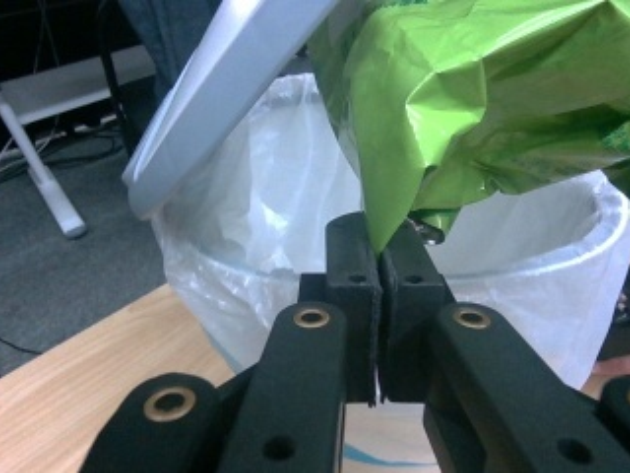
- Point (325,188) vs the wrapper at (503,101): is the first one farther from the camera? Answer yes or no.
- Yes.
- What depth would a depth sensor at the camera report for point (93,302)? A rough figure will do.
- 1.24 m, roughly.
- Report the depth value at point (2,296). A rough figure will do.
- The depth is 1.27 m.
- Where along the depth axis is point (487,188), counting from the camera? A rough figure will do.
- Looks like 0.12 m.
- Check which of point (603,310) and point (32,215) is farther from the camera.
- It would be point (32,215).
- distance from camera to point (113,190)? A rough figure will do.
- That's 1.63 m.
- So how far is point (32,215) from the wrapper at (503,101)? A rough figure will do.
- 1.79 m or so.
